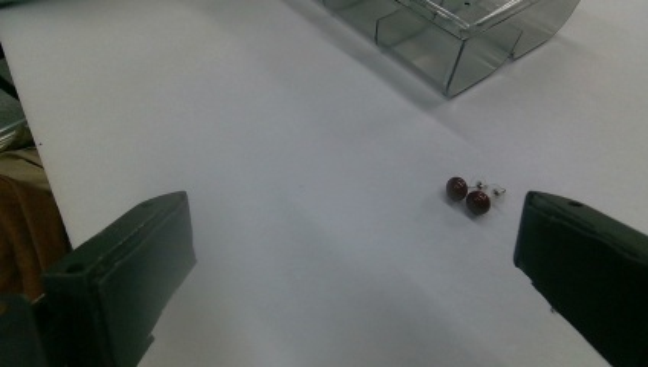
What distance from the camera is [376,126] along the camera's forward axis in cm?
19.2

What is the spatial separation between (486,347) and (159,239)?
0.416 ft

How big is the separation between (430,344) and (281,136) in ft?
0.416

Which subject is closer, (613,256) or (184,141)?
(613,256)

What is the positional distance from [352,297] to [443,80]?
136 mm

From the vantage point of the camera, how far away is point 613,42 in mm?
229

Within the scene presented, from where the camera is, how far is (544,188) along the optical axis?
0.548ft

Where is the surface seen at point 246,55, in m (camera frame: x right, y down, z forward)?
(-0.054, -0.089, 0.232)

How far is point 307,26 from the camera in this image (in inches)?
9.76

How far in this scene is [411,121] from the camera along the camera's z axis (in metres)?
0.193

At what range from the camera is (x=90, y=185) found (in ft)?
0.582

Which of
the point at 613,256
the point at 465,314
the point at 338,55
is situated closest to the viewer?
the point at 613,256

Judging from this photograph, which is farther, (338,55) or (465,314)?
(338,55)

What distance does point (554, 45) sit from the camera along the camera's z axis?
0.229 m

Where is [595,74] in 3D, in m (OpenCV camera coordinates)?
(0.175, -0.070, 0.212)

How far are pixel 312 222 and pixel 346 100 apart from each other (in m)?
0.085

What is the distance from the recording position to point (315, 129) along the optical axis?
0.633 feet
